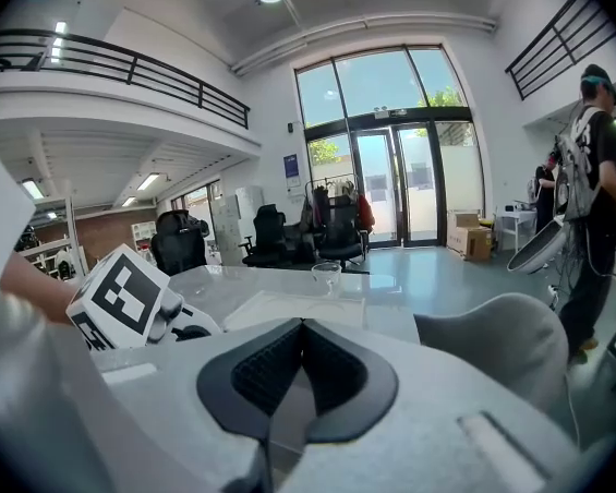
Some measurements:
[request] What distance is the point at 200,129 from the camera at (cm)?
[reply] 197.0 cm
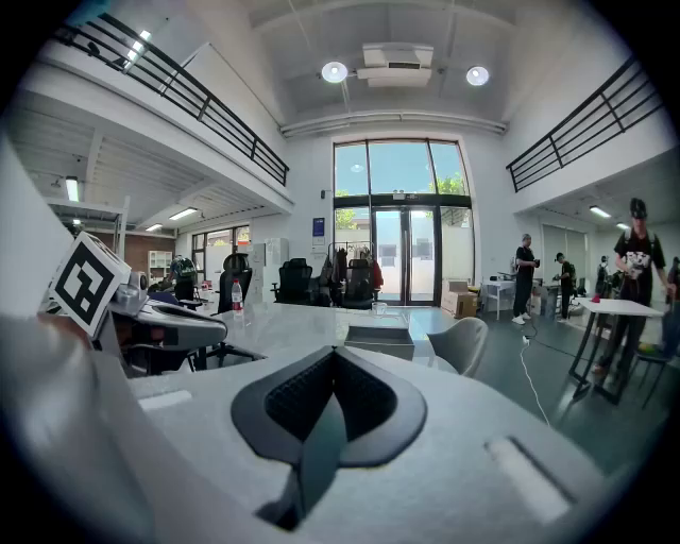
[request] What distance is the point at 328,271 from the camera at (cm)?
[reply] 354.0 cm
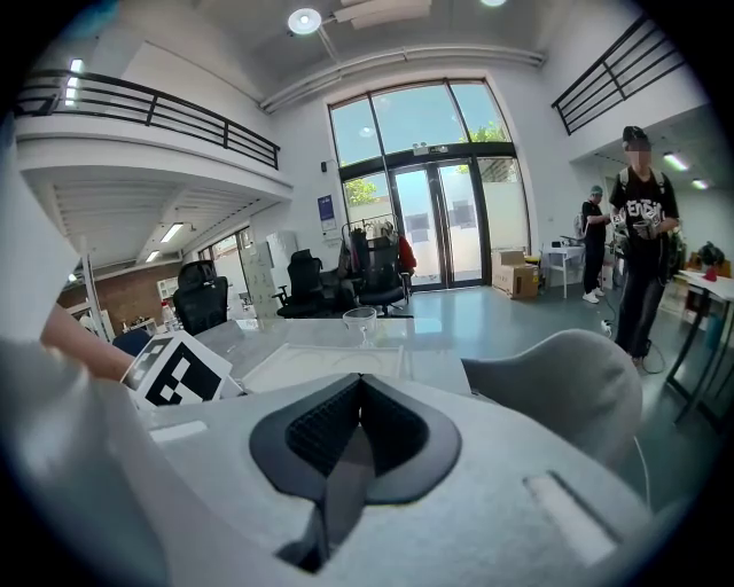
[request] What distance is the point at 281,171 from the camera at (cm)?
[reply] 310.4 cm
